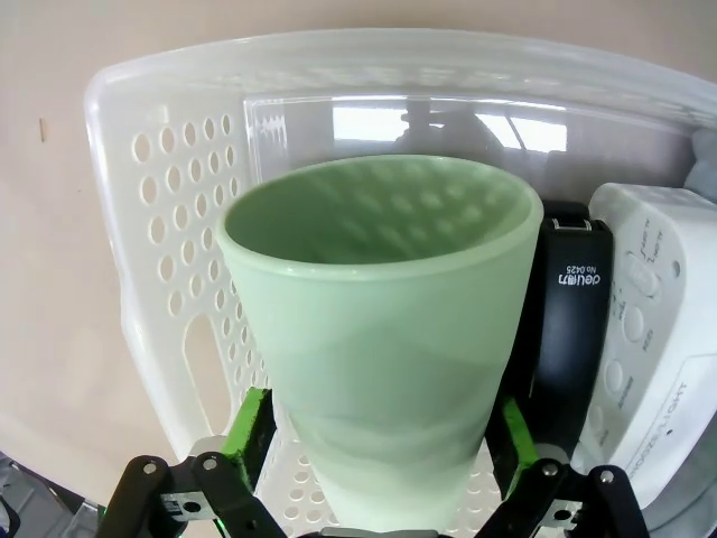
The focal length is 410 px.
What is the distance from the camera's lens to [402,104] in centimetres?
13.4

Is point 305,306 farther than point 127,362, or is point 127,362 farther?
point 127,362

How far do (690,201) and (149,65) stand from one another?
16.7 centimetres

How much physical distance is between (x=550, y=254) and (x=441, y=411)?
5.9cm

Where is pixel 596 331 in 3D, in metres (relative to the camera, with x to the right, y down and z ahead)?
(0.081, 0.016, 0.118)

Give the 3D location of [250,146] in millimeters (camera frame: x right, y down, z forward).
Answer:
(-40, -55, 154)

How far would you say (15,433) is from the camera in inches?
15.18

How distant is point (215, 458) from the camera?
3.78 inches

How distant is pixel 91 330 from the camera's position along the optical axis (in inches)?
9.03

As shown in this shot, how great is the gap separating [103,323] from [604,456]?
0.269m

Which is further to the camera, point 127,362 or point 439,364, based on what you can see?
point 127,362

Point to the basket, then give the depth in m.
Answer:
[448, 118], 0.133 m

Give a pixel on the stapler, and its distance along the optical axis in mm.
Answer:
(566,337), 120 mm

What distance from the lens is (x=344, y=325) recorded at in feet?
0.242

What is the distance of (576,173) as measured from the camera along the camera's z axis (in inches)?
5.15

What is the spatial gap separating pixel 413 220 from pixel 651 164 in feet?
0.320

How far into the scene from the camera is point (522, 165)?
135 millimetres

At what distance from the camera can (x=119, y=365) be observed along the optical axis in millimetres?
239

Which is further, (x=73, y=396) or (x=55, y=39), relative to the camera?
(x=73, y=396)
